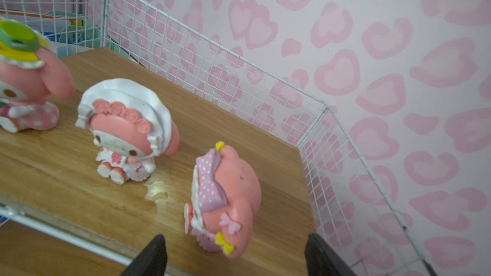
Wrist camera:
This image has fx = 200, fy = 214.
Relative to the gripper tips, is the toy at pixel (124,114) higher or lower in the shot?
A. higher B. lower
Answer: A
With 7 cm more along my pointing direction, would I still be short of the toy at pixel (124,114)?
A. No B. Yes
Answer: A
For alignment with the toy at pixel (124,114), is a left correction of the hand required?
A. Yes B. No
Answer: A
